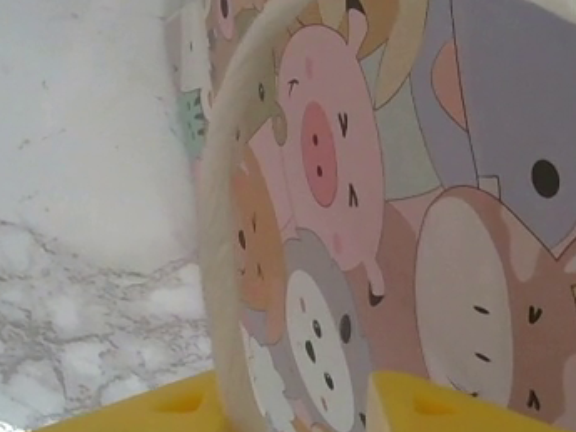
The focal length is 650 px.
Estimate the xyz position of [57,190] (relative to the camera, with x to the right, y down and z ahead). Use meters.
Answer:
(-0.105, -0.012, 0.298)

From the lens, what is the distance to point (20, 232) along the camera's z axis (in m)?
0.29

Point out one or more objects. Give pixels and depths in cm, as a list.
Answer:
- bag [521, 221]: 10.7 cm

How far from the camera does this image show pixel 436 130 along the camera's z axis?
12.4 cm

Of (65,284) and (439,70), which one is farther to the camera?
(65,284)

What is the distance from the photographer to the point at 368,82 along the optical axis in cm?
14.3

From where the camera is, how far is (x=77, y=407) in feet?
1.01

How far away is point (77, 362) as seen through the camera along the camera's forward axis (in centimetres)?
30.8

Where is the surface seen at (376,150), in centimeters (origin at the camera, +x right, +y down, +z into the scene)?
(2.0, -1.5, 14.5)

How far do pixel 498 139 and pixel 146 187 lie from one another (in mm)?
228

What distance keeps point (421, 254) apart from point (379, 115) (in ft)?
0.10

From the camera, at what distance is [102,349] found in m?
0.31

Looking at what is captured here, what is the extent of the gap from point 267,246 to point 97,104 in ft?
0.43

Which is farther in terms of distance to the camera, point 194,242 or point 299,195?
point 194,242

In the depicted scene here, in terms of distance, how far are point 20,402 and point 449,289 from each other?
0.24m

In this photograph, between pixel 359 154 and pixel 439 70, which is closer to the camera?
pixel 439 70

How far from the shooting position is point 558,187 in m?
0.10

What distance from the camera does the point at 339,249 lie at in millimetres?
169
